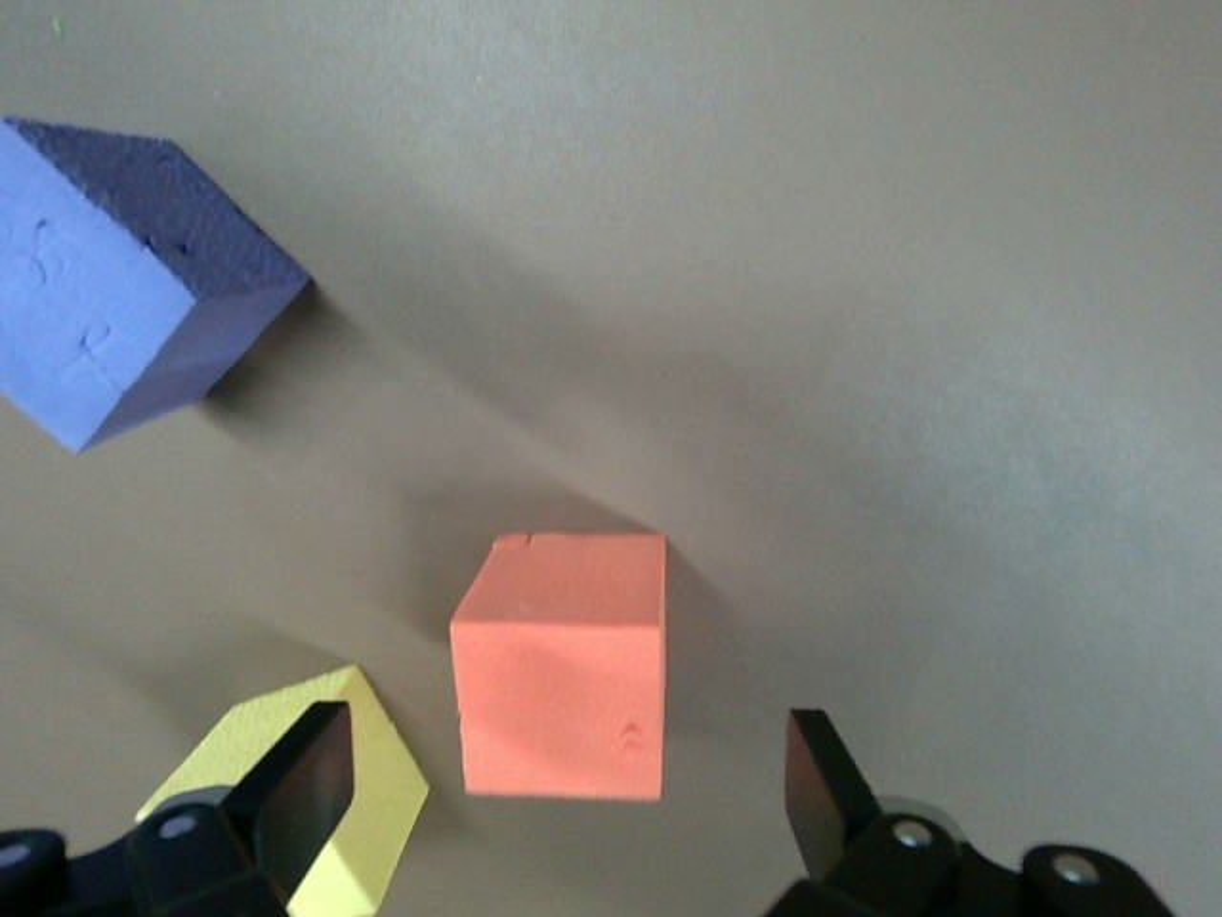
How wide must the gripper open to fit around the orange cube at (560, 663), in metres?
Probably around 0.060m.
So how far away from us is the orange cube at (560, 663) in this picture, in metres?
Looks like 0.209m.
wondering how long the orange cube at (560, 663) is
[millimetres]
It measures roughly 85mm.
